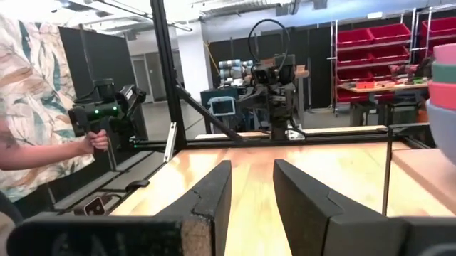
**Question:** Ignoring left-right and up-down, how far ahead of the fingers along the gripper's axis is the blue bowl @ (442, 116)?
A) 45 mm B) 22 mm C) 92 mm
**Answer:** C) 92 mm

**Question:** How far is the blue bowl @ (442, 116) laterally from where the fingertips are?
A) left by 173 mm B) right by 173 mm
**Answer:** B) right by 173 mm

**Question:** Project the fingertip-to-green bowl @ (444, 71) vector onto the approach axis: how long is it?
A) 48 mm B) 99 mm C) 433 mm D) 207 mm
**Answer:** B) 99 mm

**Question:** From the wrist camera view, is the pink bowl @ (442, 91) on the gripper's left side?
A) Yes B) No
**Answer:** B) No

**Question:** Still short of the pink bowl @ (442, 91) after the jaws advance 150 mm straight ahead?
A) No B) Yes
**Answer:** A) No

**Question:** Determine the left-right offset of the green bowl @ (444, 71) from the fingertips.
A) right by 168 mm B) left by 168 mm
**Answer:** A) right by 168 mm

**Question:** To point my fingers straight at the green bowl @ (444, 71), up or down in my image?
A) down B) up
**Answer:** B) up

